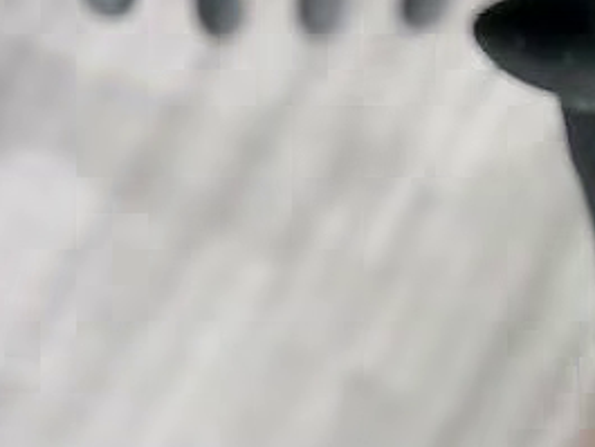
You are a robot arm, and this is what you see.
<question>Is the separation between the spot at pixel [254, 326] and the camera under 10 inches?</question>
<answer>No.</answer>
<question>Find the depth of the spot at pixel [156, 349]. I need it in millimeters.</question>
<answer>590 millimeters.</answer>
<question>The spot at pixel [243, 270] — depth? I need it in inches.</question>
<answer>24.1 inches.</answer>
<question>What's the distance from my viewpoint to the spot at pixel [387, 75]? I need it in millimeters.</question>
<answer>633 millimeters.</answer>
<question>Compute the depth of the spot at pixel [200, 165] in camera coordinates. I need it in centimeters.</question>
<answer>57.1 centimeters.</answer>
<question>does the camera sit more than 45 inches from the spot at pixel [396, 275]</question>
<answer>No.</answer>
